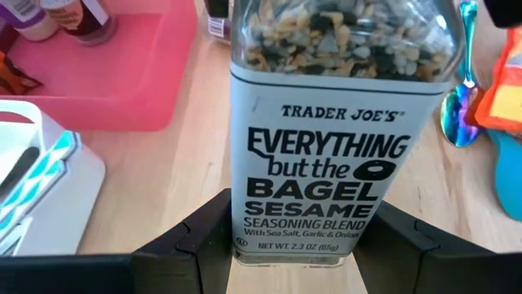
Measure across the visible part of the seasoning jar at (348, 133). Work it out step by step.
True span: about 4.0 cm
Edges: (232, 133), (419, 133)
Span in the image = 419 - 232 = 187 px
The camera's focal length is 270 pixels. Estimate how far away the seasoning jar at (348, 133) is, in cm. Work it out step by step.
Depth = focal length * true span / span in the image = 270 * 4.0 / 187 = 5.8 cm
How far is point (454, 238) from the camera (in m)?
0.064
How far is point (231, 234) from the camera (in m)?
0.088
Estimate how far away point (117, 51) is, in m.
0.313
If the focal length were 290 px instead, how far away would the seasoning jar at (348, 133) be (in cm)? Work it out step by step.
Depth = focal length * true span / span in the image = 290 * 4.0 / 187 = 6.2 cm
